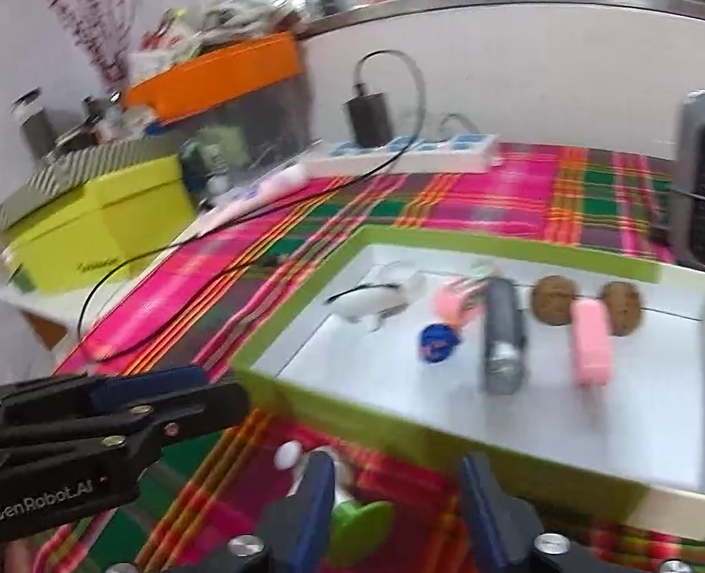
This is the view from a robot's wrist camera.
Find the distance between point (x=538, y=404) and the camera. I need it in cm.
I'd say 18.6 centimeters.
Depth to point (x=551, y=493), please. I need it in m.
Estimated at 0.135 meters.
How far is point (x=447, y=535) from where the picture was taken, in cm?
Roughly 14.6 centimeters from the viewpoint.
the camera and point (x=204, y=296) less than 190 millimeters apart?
No
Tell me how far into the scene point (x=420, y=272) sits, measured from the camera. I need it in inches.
Roughly 11.6 inches from the viewpoint.
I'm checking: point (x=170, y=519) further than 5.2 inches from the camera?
Yes
